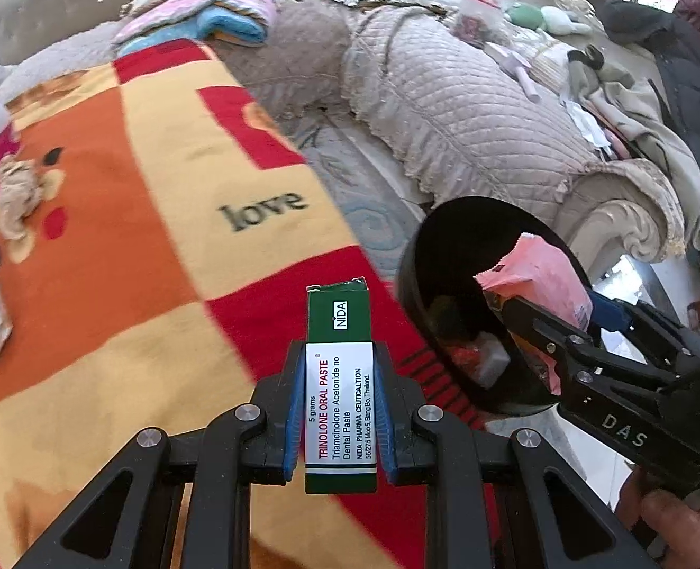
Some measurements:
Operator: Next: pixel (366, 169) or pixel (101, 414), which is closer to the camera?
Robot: pixel (101, 414)
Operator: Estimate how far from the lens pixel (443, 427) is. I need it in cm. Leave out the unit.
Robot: 7.4
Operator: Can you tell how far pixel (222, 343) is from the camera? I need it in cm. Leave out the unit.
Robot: 15.7
